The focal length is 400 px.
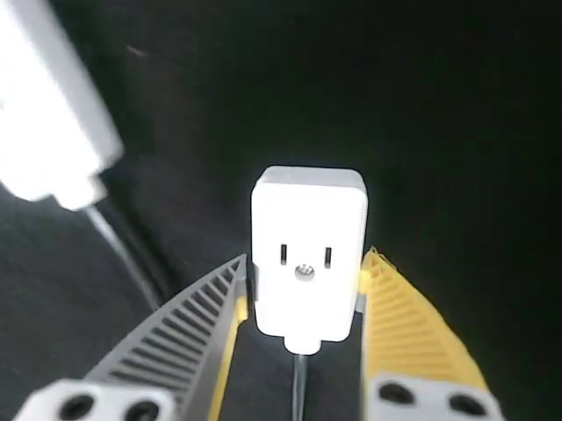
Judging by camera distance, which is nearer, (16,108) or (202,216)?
(16,108)

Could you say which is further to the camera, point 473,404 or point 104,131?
point 104,131

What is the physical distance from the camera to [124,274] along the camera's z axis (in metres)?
0.139

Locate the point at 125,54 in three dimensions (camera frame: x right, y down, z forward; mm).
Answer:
(-41, -43, 113)

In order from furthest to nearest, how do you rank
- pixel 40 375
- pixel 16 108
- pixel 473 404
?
pixel 40 375 > pixel 16 108 > pixel 473 404

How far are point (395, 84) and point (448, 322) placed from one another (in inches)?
3.28

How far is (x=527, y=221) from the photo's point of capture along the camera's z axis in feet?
0.407

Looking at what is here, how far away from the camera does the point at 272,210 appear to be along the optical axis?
10.3 centimetres

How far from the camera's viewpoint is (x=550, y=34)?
0.105 m

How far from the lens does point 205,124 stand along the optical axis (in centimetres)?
11.9

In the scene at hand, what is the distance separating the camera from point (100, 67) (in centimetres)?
11.5

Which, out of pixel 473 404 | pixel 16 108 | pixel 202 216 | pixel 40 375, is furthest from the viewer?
pixel 40 375

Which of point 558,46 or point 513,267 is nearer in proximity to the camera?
point 558,46

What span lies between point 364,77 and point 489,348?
0.342 feet

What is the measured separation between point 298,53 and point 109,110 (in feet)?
0.190

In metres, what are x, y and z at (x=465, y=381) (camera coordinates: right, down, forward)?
(0.037, 0.034, 0.077)

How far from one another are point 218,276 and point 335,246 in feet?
0.110

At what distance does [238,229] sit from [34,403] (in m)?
0.074

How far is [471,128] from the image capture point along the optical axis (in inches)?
4.54

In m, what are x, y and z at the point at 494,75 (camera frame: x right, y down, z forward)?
(0.061, -0.036, 0.110)

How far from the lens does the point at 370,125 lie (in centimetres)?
11.7

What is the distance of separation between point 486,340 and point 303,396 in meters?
0.068

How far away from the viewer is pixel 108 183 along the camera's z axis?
0.418 feet
